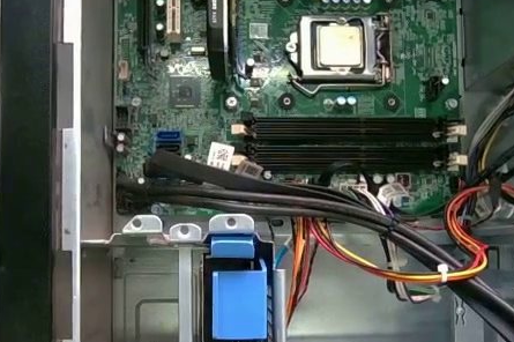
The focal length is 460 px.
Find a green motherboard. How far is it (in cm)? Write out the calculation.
Location: (166, 88)
Endpoints: (116, 65), (459, 57)
Size in pixels = √((459 − 116)² + (65 − 57)²) = 343 px
True size ≈ 24.6 cm
Depth = focal length × true size ÷ size in pixels = 460 × 24.6 ÷ 343 = 33.0 cm
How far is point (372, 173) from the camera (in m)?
0.314
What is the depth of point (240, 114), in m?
0.305
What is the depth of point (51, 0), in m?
0.160
